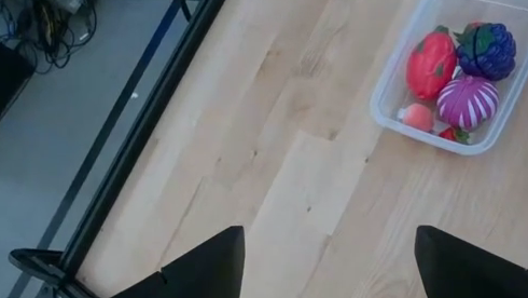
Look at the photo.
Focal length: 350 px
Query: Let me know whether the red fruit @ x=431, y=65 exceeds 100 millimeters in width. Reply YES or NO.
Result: NO
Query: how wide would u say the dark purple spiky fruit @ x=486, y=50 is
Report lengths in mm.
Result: It's about 53 millimeters across.
